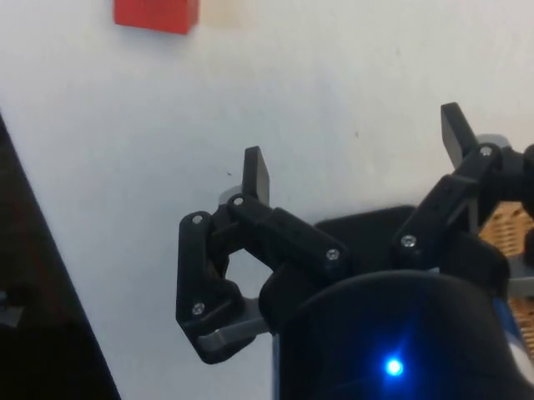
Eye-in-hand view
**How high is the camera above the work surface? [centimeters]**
40.0 cm.

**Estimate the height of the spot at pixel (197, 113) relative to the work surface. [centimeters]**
0.0 cm.

